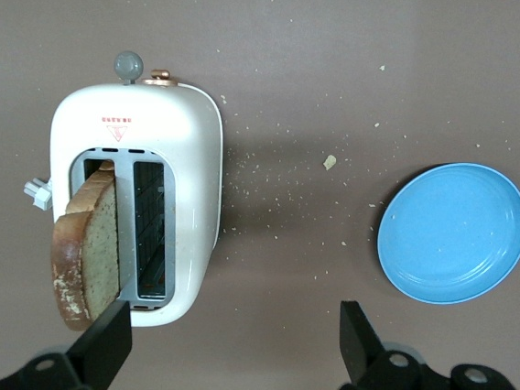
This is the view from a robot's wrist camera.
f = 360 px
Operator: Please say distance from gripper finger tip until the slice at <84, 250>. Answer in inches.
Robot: 5 in, roughly.
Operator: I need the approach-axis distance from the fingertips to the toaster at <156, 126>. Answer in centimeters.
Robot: 13 cm or so.
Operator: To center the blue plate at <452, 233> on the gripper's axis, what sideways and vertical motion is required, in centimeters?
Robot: Shift 27 cm to the right and 5 cm down.
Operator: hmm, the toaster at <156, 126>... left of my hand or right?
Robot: Hmm, left.
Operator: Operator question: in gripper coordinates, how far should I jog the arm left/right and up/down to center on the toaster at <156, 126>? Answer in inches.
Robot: The sideways and vertical offset from the gripper's axis to the toaster at <156, 126> is 3 in to the left and 4 in up.
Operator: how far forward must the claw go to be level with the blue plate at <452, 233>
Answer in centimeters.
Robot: About 31 cm, forward only.
